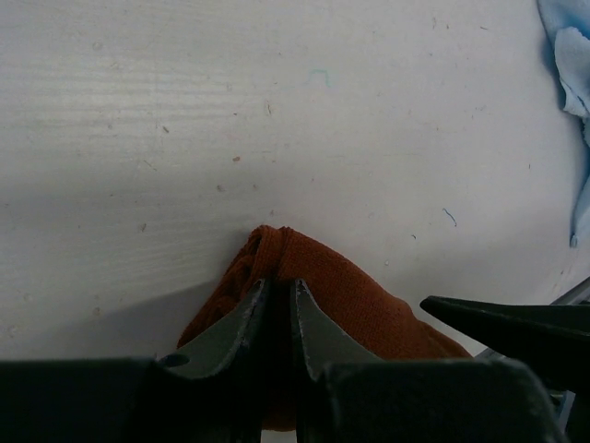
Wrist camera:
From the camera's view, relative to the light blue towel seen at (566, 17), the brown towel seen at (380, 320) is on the left.
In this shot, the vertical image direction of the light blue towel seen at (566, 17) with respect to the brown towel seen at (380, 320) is up.
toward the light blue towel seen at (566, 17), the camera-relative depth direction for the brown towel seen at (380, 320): farther
